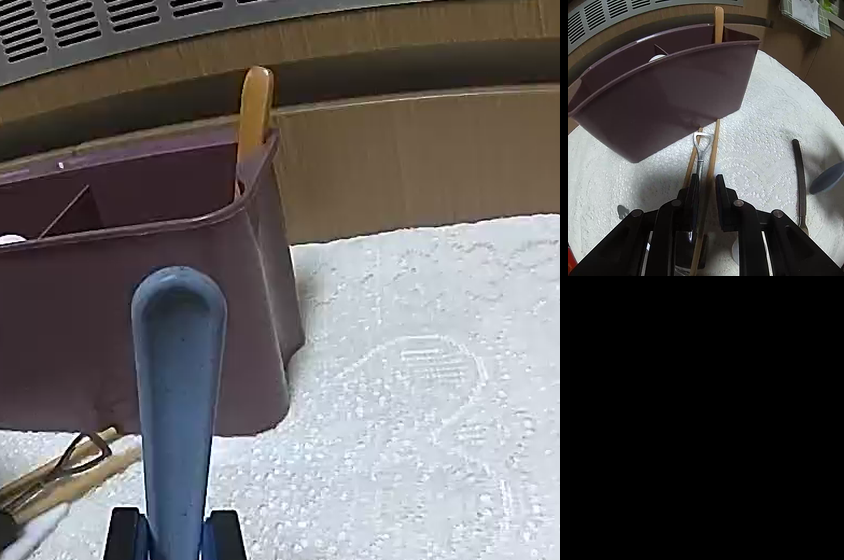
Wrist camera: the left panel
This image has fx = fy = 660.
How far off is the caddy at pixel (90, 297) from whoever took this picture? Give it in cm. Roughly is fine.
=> Estimated at 25 centimetres.
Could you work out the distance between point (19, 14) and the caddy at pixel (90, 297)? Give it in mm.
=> 221 millimetres
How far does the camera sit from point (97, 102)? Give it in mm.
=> Estimated at 392 millimetres.
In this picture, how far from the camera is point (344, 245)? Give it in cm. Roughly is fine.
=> Point (344, 245) sits about 40 centimetres away.
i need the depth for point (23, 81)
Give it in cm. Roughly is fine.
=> Close to 39 centimetres.
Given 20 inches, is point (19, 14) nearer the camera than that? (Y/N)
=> Y
